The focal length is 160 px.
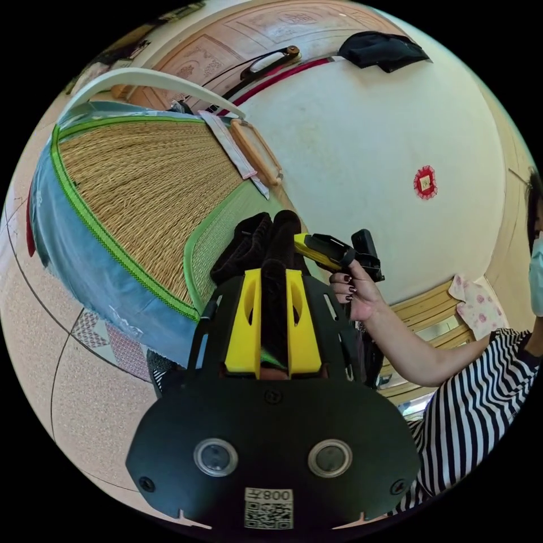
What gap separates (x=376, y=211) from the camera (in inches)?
39.36

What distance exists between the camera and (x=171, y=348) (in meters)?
0.24

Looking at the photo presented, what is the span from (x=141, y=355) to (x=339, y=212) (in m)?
1.47

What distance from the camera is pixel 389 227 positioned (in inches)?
42.37

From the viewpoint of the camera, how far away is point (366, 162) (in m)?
0.76

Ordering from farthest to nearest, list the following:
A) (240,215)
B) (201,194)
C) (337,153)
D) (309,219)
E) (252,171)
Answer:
1. (309,219)
2. (337,153)
3. (252,171)
4. (240,215)
5. (201,194)

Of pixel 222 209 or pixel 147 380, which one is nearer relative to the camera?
pixel 222 209

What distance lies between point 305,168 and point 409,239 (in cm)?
110.7

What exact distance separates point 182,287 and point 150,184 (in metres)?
0.17

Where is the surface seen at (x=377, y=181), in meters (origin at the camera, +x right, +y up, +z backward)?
(0.709, 0.649, -0.831)

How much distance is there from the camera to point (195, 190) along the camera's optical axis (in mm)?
272

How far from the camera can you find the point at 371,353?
1.34 metres

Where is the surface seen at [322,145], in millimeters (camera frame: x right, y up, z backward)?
(296, 793, -745)

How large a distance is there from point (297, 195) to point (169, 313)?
109.5cm

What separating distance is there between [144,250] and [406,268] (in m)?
2.00

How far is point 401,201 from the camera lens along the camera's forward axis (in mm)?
887

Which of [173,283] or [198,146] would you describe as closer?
[173,283]

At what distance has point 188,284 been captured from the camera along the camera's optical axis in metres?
0.20

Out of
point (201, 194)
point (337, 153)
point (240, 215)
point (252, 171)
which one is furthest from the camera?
point (337, 153)

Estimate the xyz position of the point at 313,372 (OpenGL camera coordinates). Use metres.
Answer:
(0.018, -0.042, -0.061)

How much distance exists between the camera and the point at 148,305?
16.6cm

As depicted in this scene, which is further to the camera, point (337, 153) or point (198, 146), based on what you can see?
point (337, 153)

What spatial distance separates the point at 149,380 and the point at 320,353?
32.96 inches
